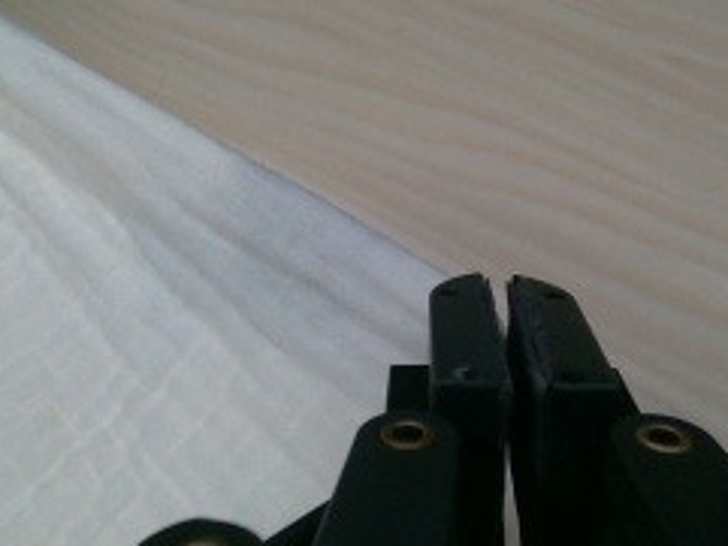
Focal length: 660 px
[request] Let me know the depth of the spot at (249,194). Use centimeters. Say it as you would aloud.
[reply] nineteen centimetres
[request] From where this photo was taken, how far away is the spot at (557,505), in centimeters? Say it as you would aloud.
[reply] seven centimetres
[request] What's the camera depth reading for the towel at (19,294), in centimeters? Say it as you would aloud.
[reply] eighteen centimetres
